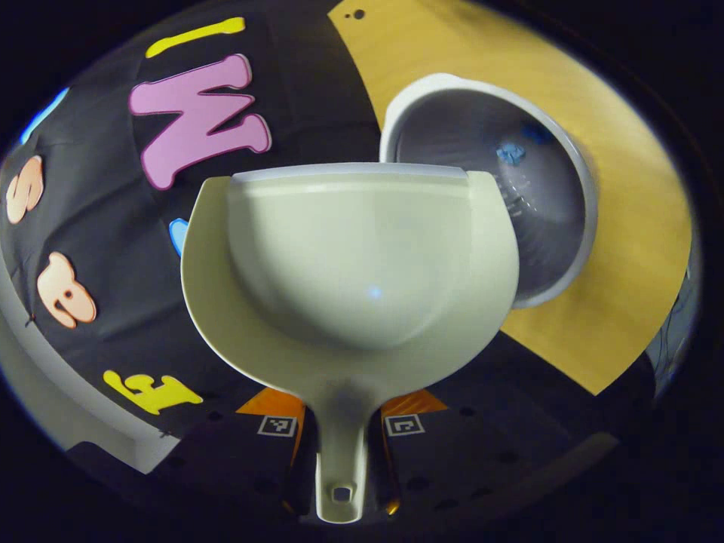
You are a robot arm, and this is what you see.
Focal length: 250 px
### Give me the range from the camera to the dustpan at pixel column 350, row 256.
12.8 cm

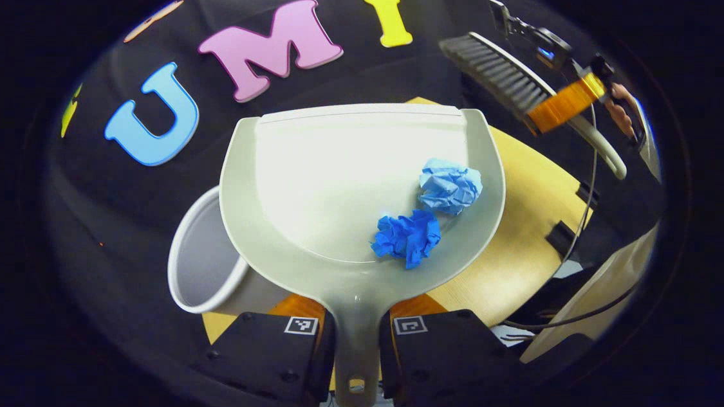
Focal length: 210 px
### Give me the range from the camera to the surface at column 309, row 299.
9.7 cm

